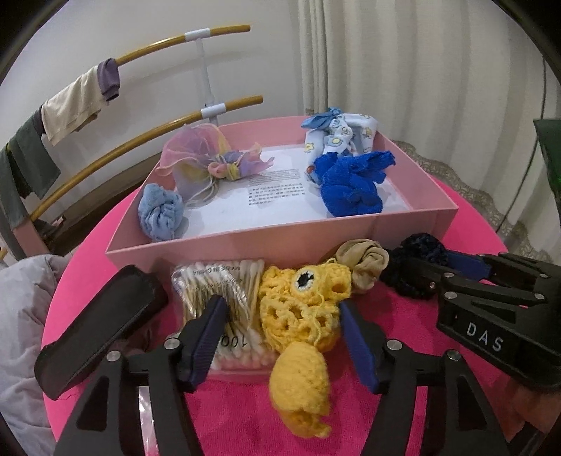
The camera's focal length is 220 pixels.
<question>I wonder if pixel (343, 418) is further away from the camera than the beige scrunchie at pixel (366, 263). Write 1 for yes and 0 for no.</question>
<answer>0</answer>
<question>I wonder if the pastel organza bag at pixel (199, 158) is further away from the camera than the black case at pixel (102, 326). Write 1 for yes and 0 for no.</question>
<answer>1</answer>
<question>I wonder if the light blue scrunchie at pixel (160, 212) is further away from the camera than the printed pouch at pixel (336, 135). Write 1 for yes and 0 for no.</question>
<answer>0</answer>
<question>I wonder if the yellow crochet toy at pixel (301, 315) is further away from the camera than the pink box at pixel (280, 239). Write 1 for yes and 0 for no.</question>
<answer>0</answer>
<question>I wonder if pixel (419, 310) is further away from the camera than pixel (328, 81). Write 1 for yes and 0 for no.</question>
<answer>0</answer>
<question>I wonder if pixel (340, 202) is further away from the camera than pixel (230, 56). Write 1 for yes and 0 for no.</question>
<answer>0</answer>
